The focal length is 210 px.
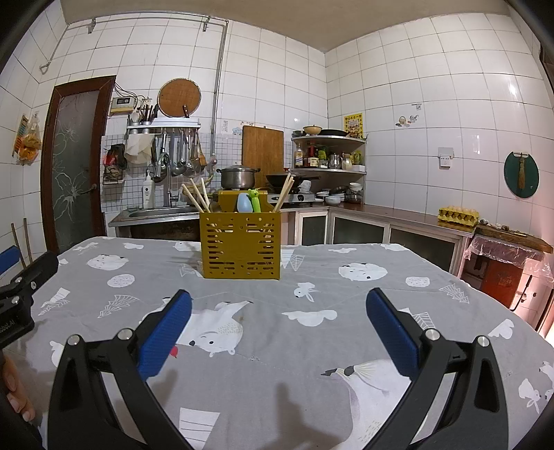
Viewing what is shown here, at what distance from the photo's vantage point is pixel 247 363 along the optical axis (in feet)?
0.638

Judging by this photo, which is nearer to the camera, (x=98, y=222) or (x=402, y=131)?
(x=98, y=222)

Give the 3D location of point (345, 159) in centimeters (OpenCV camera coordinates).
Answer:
(65.6, -65.5, 192.5)

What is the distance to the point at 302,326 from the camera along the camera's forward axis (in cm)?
26.5

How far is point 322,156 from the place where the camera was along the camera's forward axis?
2033 mm

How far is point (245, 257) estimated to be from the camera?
1.317 feet

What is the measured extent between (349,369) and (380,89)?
231.0cm

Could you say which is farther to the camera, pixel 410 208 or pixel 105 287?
pixel 410 208

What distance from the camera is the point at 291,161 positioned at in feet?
6.927

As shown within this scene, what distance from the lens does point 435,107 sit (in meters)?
1.218

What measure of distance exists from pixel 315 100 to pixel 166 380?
2641 millimetres

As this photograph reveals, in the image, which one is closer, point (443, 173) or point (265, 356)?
point (265, 356)

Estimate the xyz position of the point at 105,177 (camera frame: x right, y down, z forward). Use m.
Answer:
(-1.214, -0.355, 1.110)

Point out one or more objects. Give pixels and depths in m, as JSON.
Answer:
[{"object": "grey animal-print tablecloth", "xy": [311, 346], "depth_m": 0.225}, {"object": "slotted mustard-yellow plastic utensil caddy", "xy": [241, 244], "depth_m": 0.396}]

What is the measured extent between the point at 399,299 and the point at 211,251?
0.359 metres

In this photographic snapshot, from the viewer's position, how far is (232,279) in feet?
1.315

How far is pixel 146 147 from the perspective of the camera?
4.078 ft

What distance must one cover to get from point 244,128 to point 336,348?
189.6 cm
